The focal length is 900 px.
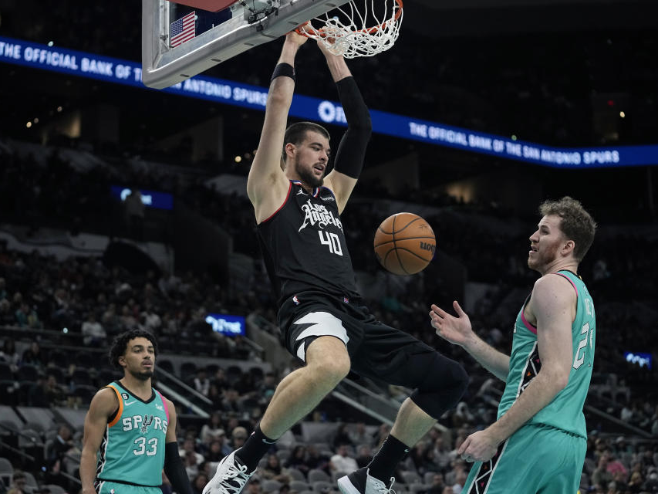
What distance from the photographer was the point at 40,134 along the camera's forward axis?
102 feet

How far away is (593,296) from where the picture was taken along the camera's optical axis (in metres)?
33.8

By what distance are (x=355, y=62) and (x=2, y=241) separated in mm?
15914

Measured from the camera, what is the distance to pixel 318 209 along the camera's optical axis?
5.64 m

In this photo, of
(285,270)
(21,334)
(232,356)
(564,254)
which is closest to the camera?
(564,254)

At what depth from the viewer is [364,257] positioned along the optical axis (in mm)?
29628

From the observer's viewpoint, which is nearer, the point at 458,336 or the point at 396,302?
the point at 458,336

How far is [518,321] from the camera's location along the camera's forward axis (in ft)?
15.2

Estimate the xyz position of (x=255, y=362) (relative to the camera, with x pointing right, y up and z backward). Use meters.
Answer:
(-1.65, -2.59, -20.14)

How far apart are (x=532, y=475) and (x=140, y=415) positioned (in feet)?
12.4

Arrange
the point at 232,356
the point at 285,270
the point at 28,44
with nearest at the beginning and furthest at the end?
the point at 285,270, the point at 232,356, the point at 28,44

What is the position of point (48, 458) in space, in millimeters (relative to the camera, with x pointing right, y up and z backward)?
(-3945, -2975, -12542)

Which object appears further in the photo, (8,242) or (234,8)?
(8,242)

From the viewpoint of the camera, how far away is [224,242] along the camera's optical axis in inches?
1065

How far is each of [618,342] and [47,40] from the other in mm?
20583

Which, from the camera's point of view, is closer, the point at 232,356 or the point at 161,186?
the point at 232,356

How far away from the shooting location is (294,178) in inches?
227

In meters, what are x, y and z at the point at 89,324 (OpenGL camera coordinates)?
(-4.70, -1.52, -17.56)

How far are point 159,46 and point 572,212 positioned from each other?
3.28m

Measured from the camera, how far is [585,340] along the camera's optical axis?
176 inches

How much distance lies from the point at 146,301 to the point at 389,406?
19.8ft

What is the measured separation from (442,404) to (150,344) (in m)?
2.90

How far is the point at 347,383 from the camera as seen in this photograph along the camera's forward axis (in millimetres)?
19288
